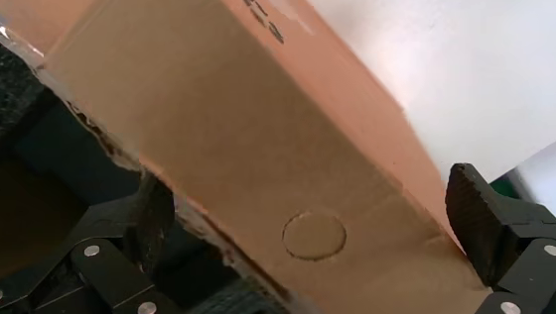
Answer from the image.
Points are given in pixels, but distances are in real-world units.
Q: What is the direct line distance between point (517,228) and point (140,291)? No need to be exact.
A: Roughly 10 cm in a straight line.
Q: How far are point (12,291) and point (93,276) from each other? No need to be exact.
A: I'd say 2 cm.
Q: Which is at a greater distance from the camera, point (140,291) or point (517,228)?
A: Probably point (517,228).
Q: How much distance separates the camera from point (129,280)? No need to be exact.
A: Around 9 cm.
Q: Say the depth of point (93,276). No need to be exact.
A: Somewhere near 10 cm.
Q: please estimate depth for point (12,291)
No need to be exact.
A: Somewhere near 10 cm.
